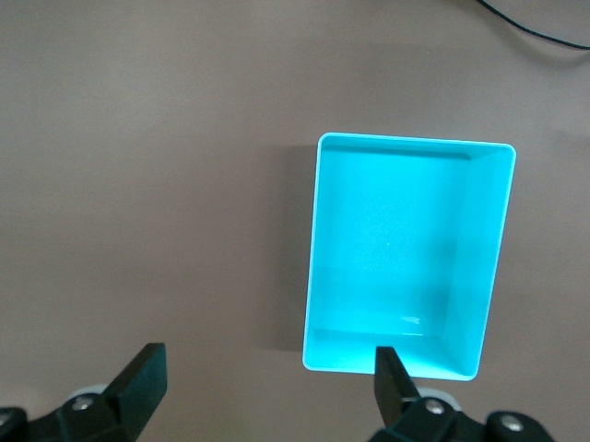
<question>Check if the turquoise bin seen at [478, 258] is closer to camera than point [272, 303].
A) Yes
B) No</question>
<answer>A)</answer>
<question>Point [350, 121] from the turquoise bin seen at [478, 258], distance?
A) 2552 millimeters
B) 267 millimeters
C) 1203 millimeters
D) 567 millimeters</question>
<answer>B)</answer>
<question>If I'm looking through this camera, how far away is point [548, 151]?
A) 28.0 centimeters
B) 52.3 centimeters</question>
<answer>B)</answer>
